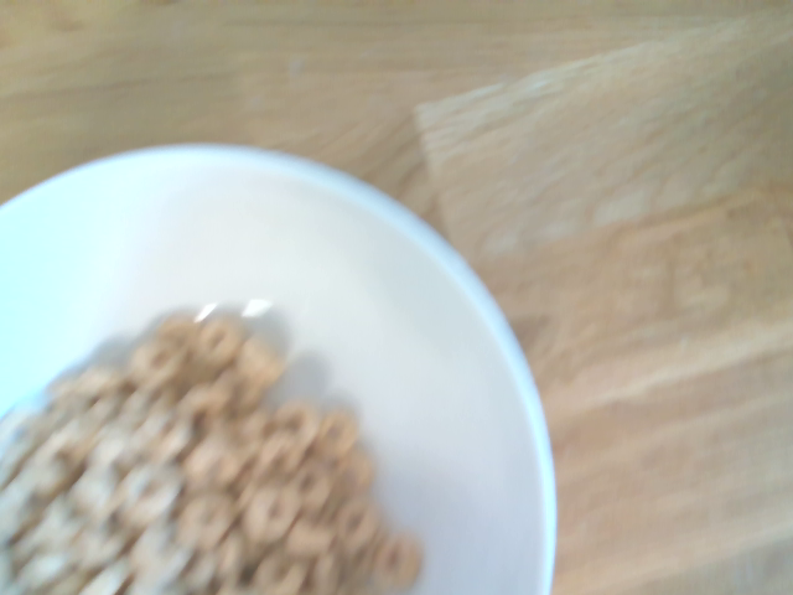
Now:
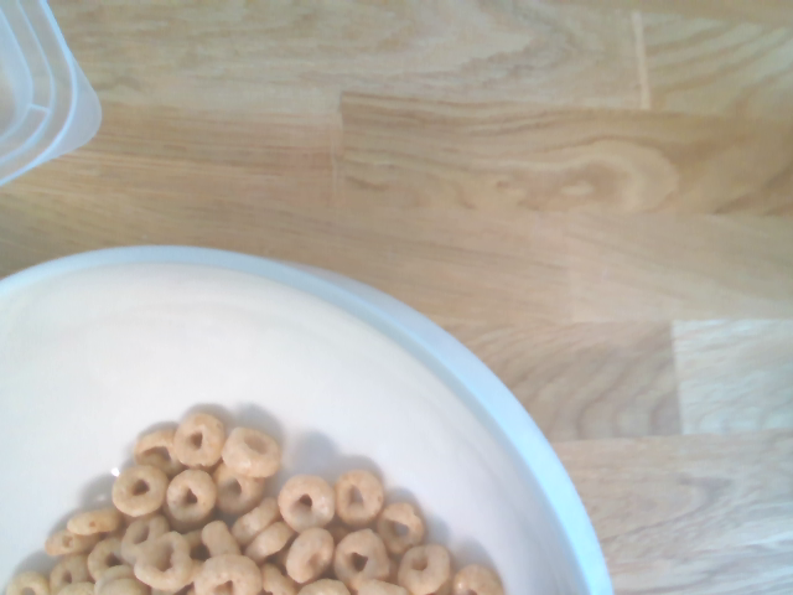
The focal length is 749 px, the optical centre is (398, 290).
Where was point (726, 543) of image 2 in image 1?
[555, 408]
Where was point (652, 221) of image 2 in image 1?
out of view
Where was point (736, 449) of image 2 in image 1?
[550, 269]
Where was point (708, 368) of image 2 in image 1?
[483, 163]
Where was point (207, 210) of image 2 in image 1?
out of view
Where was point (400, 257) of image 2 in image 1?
out of view
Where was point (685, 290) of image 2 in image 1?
[427, 56]
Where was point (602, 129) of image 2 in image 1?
out of view
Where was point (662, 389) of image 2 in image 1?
[412, 212]
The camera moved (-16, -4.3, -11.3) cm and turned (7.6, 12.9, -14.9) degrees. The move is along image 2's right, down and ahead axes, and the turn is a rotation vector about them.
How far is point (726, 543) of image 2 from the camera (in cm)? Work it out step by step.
Same point in image 1: (555, 408)
Lens distortion: small
Without the rotation = (555, 408) rotated by (-7.6, -12.9, 14.9) degrees = (339, 524)
Parallax in x = 339 − 726 = -387 px
Pixels from centre = 339 − 398 = -59 px
Depth = (focal length × move right − pixels from centre × move ahead) / parallax = (749 × (-16) − (-59) × (-11.3)) / (-387) = (-11984 − 666.7) / (-387) = -12650.7 / (-387) = 32.7 cm
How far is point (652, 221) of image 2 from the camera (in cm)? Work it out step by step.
Same point in image 1: out of view, so can't triangulate
Depth ≈ 34.8 cm
